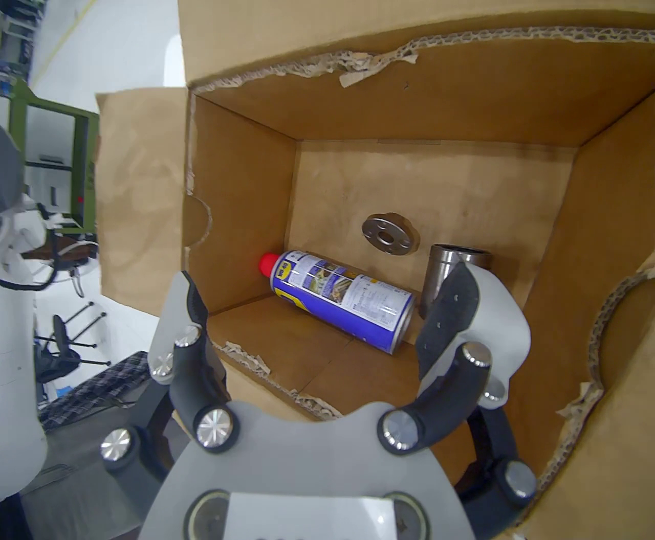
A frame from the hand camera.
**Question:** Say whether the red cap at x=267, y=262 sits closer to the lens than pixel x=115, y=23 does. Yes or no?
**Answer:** Yes.

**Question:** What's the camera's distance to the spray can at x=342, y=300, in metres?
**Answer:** About 0.250 m.

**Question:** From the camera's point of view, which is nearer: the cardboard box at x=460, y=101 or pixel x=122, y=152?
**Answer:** The cardboard box at x=460, y=101.

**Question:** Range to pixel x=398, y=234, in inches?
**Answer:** About 9.7 in.

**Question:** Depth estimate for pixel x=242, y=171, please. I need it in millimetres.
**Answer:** About 273 mm.

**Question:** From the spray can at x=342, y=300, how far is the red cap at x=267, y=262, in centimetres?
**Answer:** About 12.8 cm.

